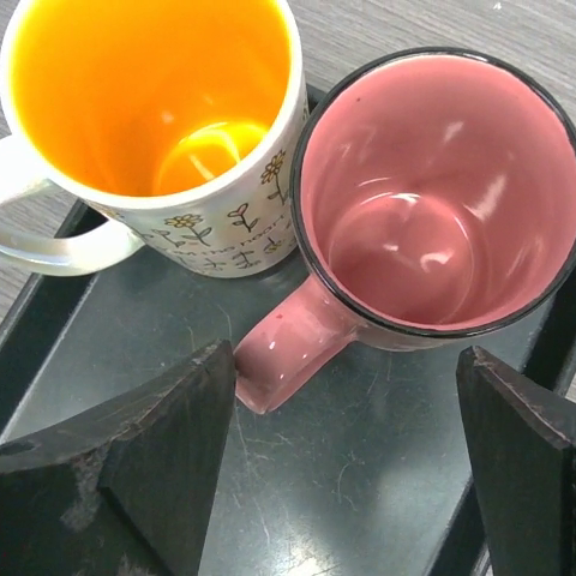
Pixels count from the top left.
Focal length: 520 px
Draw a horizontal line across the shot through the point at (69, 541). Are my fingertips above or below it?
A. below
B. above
B
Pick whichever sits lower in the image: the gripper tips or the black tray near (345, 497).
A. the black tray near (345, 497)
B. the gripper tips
A
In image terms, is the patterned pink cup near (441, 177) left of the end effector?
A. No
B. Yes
A
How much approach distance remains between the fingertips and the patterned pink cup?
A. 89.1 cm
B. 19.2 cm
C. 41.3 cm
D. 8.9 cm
D
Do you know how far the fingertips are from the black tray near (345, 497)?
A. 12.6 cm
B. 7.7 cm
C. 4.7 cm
A
